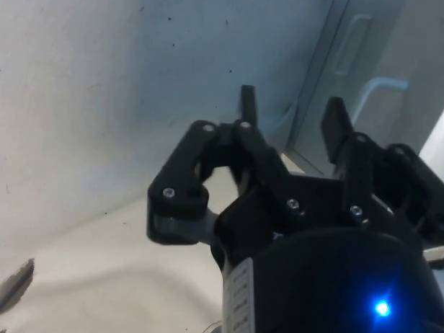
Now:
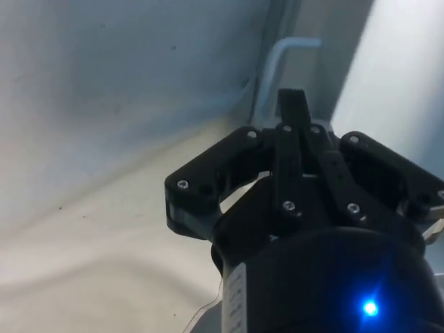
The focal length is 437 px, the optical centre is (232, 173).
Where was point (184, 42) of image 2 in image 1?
[240, 66]
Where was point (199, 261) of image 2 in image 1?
[217, 276]
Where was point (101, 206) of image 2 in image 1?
[141, 215]
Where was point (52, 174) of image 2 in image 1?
[103, 180]
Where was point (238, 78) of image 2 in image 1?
[282, 104]
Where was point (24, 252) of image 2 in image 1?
[64, 253]
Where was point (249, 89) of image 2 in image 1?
[290, 115]
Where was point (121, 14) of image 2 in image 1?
[190, 36]
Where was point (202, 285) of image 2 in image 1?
[216, 300]
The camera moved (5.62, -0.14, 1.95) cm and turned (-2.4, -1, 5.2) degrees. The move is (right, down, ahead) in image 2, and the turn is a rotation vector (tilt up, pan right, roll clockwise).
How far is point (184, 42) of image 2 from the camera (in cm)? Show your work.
Same point in image 1: (240, 66)
Lens distortion: small
With the camera's turn undone = (240, 66) rotated by (2.4, 1, -5.2) degrees = (237, 46)
Parallax in x = 237 - 184 = 53 px
Pixels from centre = 237 - 232 = 5 px
Depth = (focal length * move right - pixels from centre * move ahead) / parallax = (437 * 5.62 - 5 * 1.95) / 53 = (2455.94 - 9.75) / 53 = 2446.19 / 53 = 46.2 cm
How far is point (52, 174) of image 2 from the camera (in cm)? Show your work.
Same point in image 1: (103, 180)
Lens distortion: small
With the camera's turn undone = (103, 180) rotated by (2.4, 1, -5.2) degrees = (112, 173)
Parallax in x = 112 - 52 = 60 px
Pixels from centre = 112 - 232 = -120 px
Depth = (focal length * move right - pixels from centre * move ahead) / parallax = (437 * 5.62 - (-120) * 1.95) / 60 = (2455.94 - (-234)) / 60 = 2689.94 / 60 = 44.8 cm
